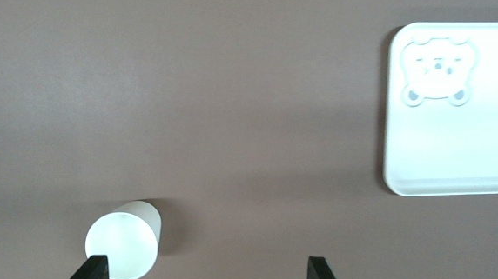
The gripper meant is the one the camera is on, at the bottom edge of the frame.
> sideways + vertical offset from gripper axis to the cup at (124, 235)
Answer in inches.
4.0in left; 1.9in down.
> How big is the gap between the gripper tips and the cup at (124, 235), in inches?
Roughly 8.6in.
